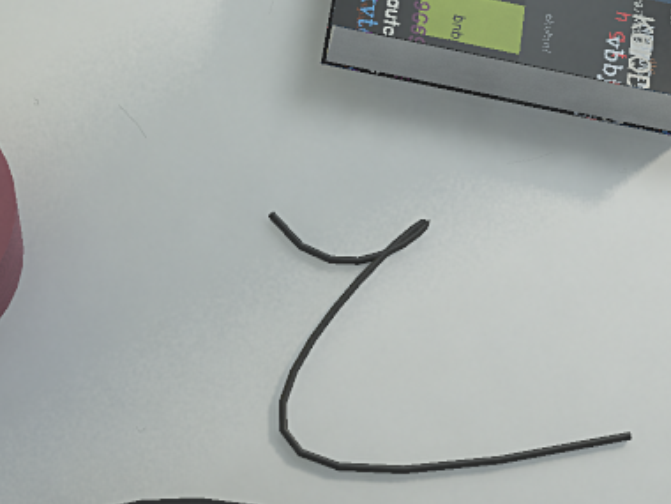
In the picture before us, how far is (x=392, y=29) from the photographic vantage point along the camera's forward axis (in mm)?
606

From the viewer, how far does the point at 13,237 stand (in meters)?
0.537

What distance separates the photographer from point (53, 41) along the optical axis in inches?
24.36

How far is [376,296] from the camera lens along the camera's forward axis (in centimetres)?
59.5

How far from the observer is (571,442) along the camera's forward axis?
0.580 m

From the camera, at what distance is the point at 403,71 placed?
2.074 feet

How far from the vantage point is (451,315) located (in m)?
0.597

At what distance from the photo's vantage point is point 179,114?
0.614m
